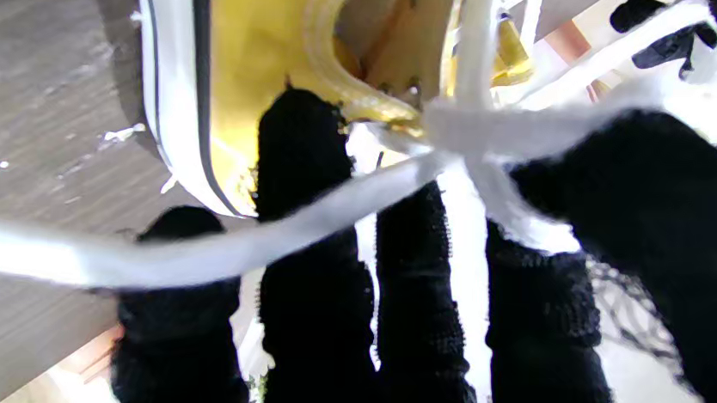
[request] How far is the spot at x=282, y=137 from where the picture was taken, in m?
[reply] 0.096 m
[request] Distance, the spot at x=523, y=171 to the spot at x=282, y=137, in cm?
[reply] 4.8 cm
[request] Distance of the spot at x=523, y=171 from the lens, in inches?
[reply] 3.3 in
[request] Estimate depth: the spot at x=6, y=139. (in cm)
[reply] 14.3 cm
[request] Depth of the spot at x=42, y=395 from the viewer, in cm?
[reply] 41.4 cm
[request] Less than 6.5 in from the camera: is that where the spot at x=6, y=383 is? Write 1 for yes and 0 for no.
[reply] 0
